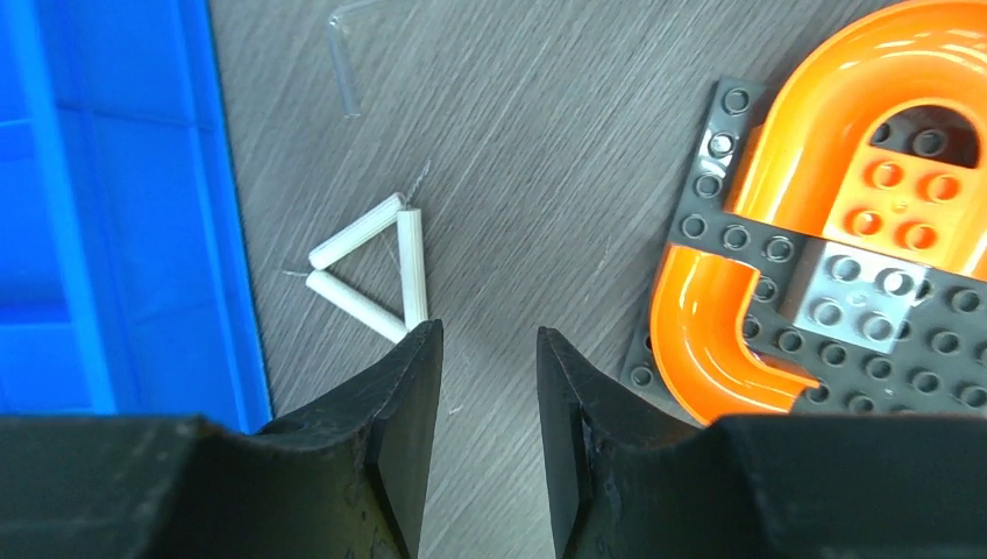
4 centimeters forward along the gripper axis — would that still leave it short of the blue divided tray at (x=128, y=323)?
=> nope
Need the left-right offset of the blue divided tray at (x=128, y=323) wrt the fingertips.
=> 135 millimeters to the left
